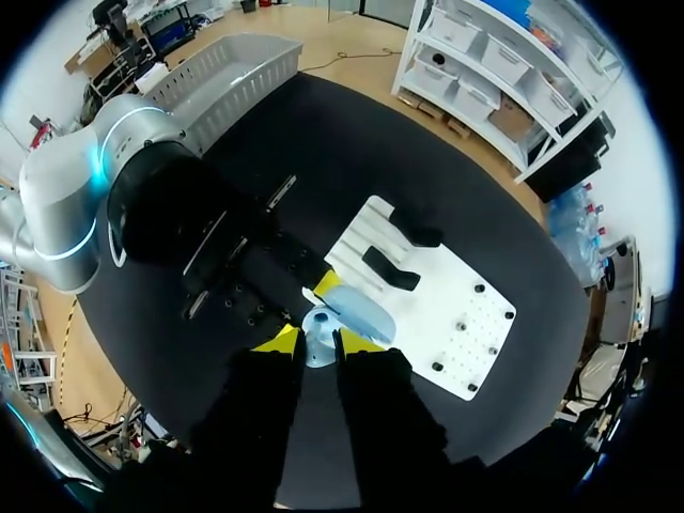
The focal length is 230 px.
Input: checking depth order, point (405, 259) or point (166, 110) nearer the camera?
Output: point (405, 259)
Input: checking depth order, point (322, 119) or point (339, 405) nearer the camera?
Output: point (339, 405)
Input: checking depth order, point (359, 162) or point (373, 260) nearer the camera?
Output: point (373, 260)
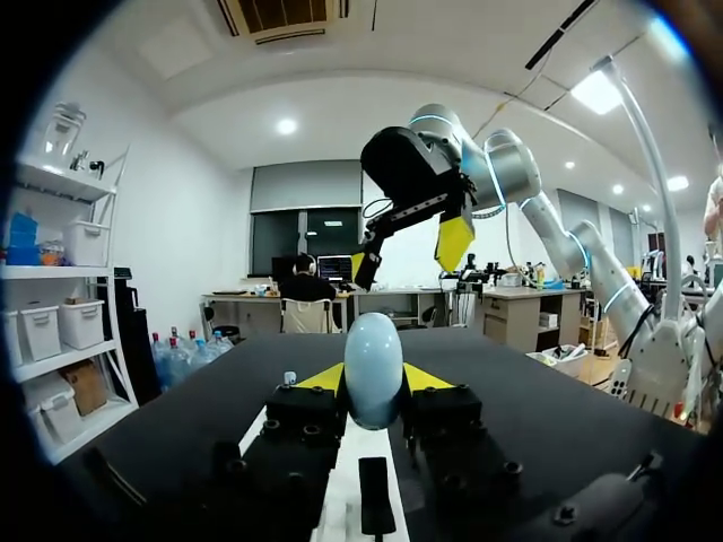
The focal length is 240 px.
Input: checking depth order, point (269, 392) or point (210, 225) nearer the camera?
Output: point (269, 392)
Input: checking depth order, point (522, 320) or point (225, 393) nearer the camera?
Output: point (225, 393)
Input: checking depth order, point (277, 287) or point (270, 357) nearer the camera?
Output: point (270, 357)
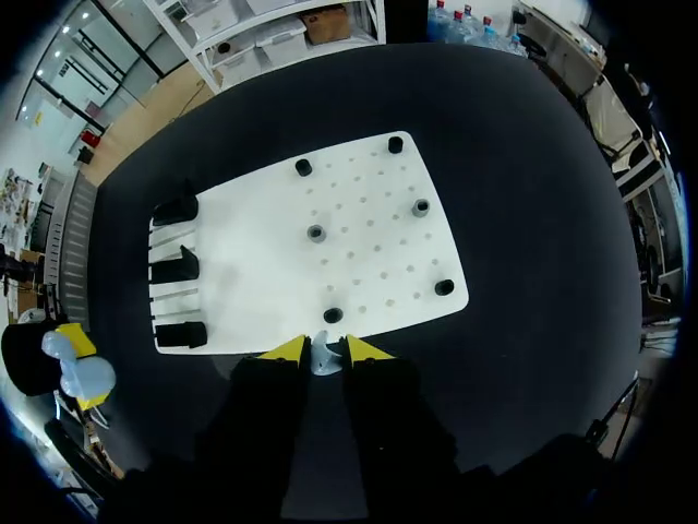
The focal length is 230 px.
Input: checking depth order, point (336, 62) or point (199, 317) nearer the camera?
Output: point (199, 317)
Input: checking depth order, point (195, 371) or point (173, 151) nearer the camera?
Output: point (195, 371)
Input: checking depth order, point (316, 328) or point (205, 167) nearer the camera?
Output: point (316, 328)
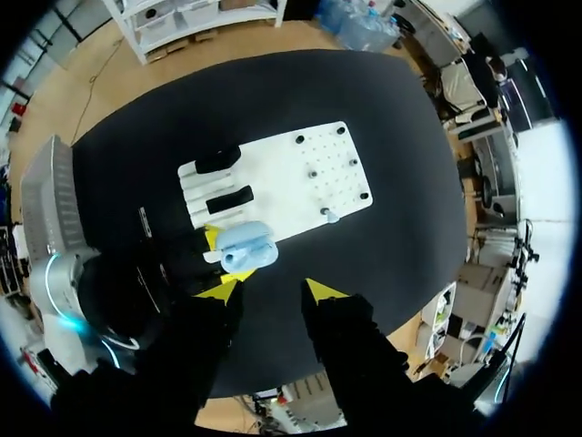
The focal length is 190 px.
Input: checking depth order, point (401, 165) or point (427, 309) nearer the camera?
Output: point (401, 165)
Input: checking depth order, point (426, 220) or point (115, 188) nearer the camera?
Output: point (115, 188)
